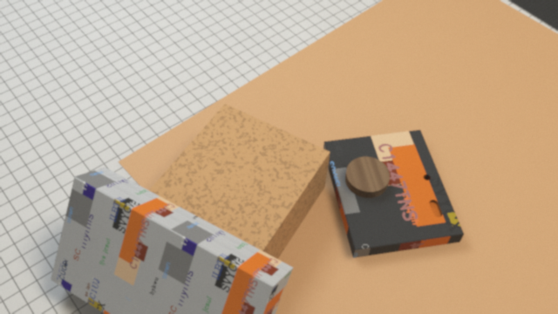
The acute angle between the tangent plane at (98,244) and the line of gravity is 36°.
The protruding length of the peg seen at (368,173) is 0.8 centimeters.
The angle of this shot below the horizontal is 52°.
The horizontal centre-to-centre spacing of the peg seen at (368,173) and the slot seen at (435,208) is 5.1 centimeters.
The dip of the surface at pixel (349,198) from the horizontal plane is 0°.
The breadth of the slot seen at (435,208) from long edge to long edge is 0.6 centimeters.
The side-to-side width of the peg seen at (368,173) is 3.0 centimeters.
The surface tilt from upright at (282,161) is 90°.
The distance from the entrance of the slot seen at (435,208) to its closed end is 0.3 centimeters.
